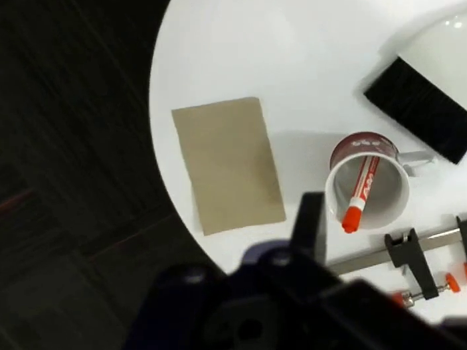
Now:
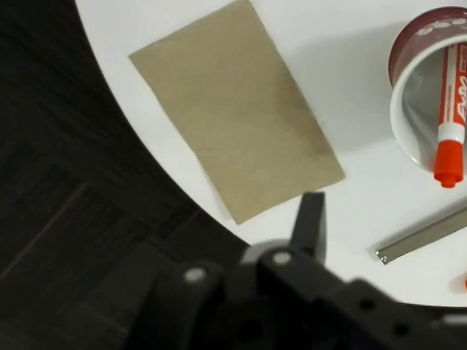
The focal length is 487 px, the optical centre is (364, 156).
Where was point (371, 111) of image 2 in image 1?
[313, 181]
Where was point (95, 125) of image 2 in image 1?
[61, 139]
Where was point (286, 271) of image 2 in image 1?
on the gripper
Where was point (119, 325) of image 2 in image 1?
[8, 333]
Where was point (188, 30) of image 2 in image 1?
[215, 106]
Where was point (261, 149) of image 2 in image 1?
[236, 188]
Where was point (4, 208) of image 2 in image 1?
out of view
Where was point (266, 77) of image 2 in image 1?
[254, 145]
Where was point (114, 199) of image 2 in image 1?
[52, 208]
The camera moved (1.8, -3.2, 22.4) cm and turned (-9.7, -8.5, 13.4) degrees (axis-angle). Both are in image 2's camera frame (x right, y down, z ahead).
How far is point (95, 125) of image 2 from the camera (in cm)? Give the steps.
Same point in image 1: (61, 139)
Lens distortion: small
With the camera's turn undone = (61, 139) rotated by (9.7, 8.5, -13.4) degrees = (146, 119)
Parallax in x = 146 - 95 = 51 px
Pixels from centre = 146 - 364 = -218 px
Depth = (focal length * move right - pixels from centre * move ahead) / parallax = (487 * 1.8 - (-218) * 22.4) / 51 = (876.6 - (-4883.2)) / 51 = 5759.8 / 51 = 112.9 cm
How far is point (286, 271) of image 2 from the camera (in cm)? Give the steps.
Same point in image 1: it moves with the camera, so can't triangulate
Depth: about 10.9 cm
